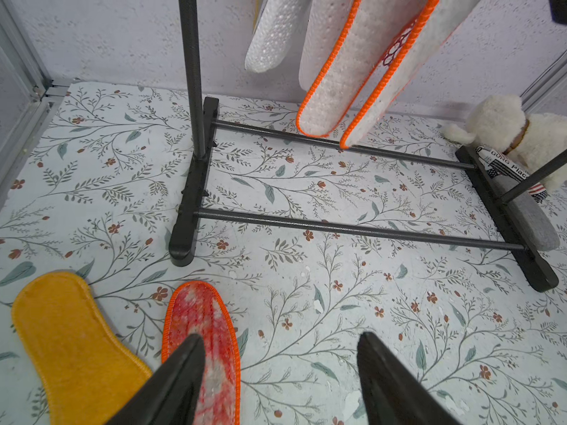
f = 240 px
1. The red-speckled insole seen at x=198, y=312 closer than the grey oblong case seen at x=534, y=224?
Yep.
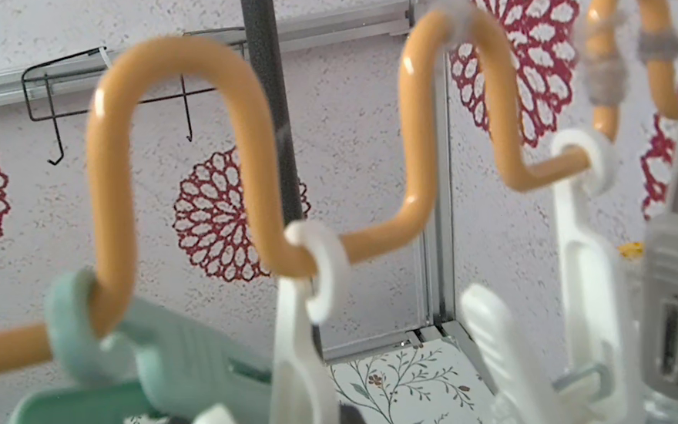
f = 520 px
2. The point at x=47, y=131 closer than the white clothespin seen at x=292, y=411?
Nope.
